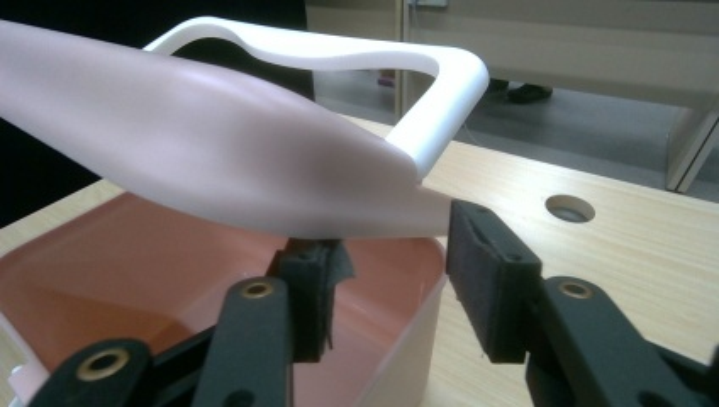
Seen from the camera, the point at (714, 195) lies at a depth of 4 feet.
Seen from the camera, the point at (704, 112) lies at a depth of 4 feet.
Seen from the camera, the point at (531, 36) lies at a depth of 5 feet.
